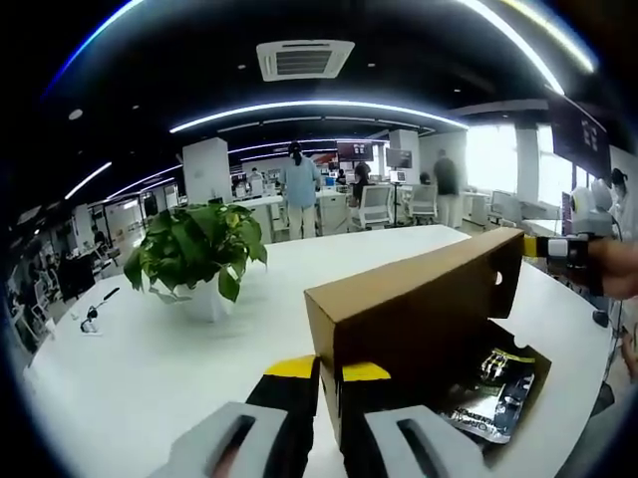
Which one is closer to the lens, point <305, 348> or point <433, 117>, in this image?
[A] point <433, 117> [B] point <305, 348>
[B]
I want to know how far point <276, 223> is from the camera.
[A] 37.52 m [B] 3.60 m [C] 7.87 m [D] 17.19 m
[B]
Would you say point <348, 215> or point <395, 233> is farther from the camera?
[A] point <348, 215> [B] point <395, 233>
[A]
which of point <163, 264> and point <265, 328> does the camera see from farther away
[A] point <163, 264> [B] point <265, 328>
[B]
